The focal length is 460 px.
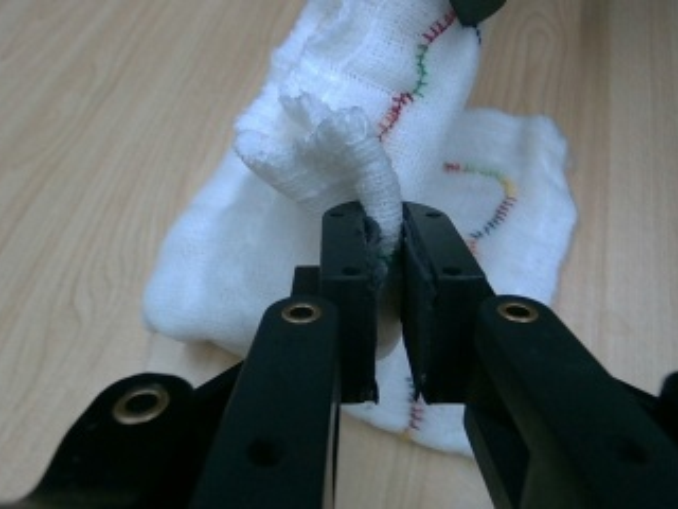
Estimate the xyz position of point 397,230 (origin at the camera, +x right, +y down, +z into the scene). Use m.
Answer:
(0.013, -0.006, 0.106)

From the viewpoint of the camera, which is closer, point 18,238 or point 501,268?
point 501,268

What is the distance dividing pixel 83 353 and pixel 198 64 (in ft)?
0.535

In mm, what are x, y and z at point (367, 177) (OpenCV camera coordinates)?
(6, -17, 104)

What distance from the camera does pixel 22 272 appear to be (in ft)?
0.654

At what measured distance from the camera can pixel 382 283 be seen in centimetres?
10.4

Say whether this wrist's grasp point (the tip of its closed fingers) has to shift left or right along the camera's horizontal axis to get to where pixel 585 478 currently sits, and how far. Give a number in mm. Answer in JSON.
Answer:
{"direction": "right", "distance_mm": 17}

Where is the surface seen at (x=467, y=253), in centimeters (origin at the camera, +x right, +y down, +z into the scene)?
(2.4, 0.0, 8.7)

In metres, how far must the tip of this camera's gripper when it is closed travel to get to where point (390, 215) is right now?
0.007

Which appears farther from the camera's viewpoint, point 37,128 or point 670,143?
point 37,128

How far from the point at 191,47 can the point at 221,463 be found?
265 millimetres

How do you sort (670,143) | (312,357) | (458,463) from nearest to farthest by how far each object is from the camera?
(312,357) < (458,463) < (670,143)

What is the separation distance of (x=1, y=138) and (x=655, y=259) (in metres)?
0.311

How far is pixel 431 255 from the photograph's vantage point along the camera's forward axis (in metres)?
0.086

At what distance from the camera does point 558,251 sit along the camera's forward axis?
17.5 centimetres

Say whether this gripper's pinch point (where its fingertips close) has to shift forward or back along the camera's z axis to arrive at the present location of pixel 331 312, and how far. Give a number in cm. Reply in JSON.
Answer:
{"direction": "back", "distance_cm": 3.3}

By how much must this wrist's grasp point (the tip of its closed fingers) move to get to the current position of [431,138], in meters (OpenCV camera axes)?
(0.018, -0.027, 0.019)

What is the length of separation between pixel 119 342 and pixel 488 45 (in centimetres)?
22.4

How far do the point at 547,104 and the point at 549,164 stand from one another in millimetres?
38

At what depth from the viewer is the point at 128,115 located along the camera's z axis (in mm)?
240

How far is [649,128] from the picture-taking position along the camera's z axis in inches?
7.93

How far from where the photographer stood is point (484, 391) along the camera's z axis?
7.7cm

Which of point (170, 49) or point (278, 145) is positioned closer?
point (278, 145)

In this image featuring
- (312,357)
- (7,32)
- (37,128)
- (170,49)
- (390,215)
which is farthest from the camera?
(7,32)

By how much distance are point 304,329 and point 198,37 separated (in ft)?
0.821

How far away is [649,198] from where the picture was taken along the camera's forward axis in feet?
0.604

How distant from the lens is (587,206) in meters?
0.185
